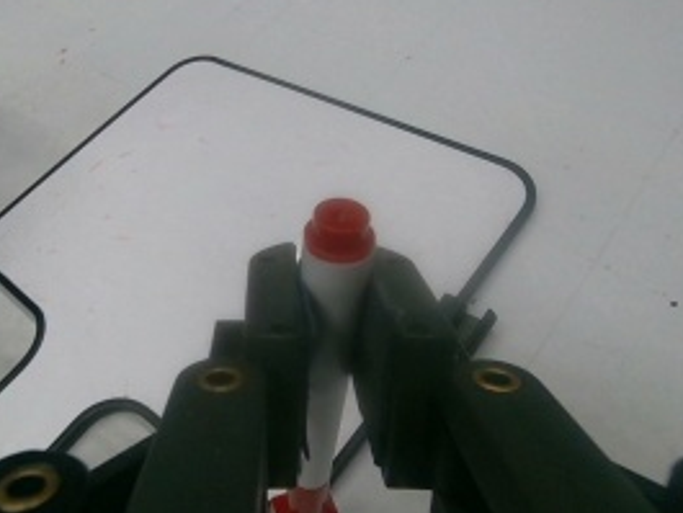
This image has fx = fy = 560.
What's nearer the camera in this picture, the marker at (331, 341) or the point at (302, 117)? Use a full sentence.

Checking the marker at (331, 341) against the point at (302, 117), the one with less depth is the marker at (331, 341).

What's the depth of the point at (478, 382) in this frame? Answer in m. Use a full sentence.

The point at (478, 382) appears at a camera distance of 0.073 meters.

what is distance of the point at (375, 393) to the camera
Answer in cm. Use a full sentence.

Seen from the camera, the point at (375, 393) lies at a depth of 8.2 centimeters.

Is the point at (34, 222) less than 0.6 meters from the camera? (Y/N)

Y

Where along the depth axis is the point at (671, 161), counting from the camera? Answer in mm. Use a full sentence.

The range from the camera to the point at (671, 161) is 226 millimeters.

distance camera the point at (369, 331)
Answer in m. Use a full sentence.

Seen from the camera, the point at (369, 331) lies at a depth of 0.088 meters.

